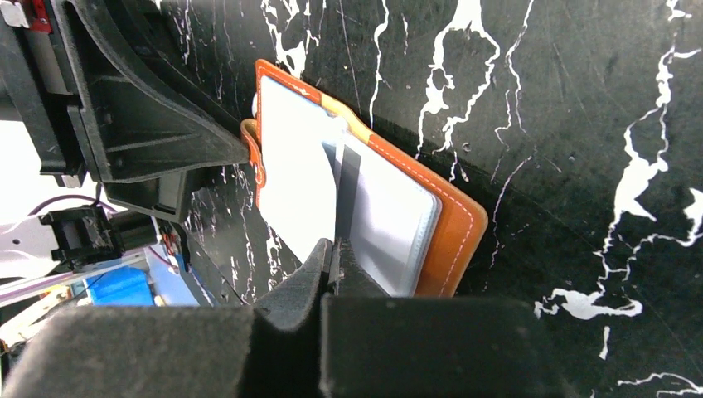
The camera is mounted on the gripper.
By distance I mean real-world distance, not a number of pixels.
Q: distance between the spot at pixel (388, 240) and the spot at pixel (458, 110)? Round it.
around 6 centimeters
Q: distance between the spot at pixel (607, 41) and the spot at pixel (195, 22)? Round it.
around 27 centimeters
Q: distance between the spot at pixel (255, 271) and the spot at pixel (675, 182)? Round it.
around 28 centimeters
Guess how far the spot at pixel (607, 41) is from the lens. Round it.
around 9 centimeters
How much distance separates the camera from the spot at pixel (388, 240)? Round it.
around 15 centimeters
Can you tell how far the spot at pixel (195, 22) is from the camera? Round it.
around 27 centimeters
